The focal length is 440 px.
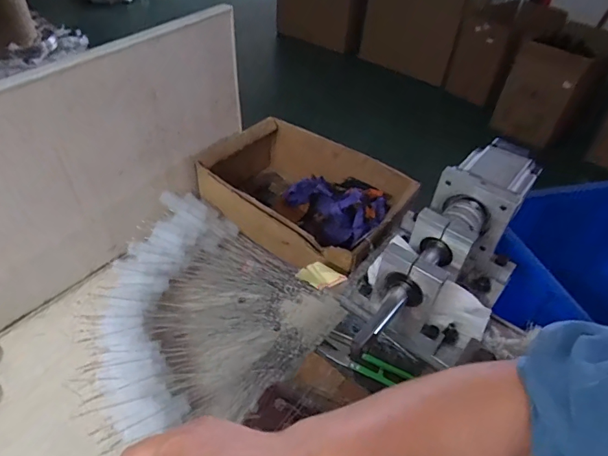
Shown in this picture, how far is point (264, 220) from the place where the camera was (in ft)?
1.916

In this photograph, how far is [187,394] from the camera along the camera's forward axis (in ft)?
1.487

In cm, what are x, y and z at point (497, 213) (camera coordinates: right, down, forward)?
(21.4, -1.5, 49.7)

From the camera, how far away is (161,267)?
0.544 m

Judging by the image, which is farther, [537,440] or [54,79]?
[54,79]

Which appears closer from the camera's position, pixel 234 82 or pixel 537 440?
pixel 537 440

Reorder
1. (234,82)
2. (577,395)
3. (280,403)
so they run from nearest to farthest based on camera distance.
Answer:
(577,395) < (280,403) < (234,82)

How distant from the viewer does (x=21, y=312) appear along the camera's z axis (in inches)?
20.74

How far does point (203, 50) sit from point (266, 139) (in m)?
0.210

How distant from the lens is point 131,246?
544 mm

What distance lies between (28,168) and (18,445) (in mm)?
287

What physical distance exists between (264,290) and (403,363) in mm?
200

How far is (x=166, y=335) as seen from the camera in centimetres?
49.0

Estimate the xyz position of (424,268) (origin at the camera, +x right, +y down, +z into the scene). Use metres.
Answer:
(0.109, 0.037, 0.401)

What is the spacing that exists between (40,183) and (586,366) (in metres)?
0.531

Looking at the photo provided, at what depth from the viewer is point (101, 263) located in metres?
0.588

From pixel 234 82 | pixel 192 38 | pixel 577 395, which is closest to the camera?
pixel 577 395

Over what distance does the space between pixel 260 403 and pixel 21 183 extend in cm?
34.4

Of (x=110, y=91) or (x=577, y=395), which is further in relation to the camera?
(x=110, y=91)

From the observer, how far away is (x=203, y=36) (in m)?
0.563

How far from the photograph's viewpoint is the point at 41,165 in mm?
467

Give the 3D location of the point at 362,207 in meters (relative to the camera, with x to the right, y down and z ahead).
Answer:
(0.078, -0.027, 0.598)

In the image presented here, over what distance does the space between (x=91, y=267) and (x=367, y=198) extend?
391 mm
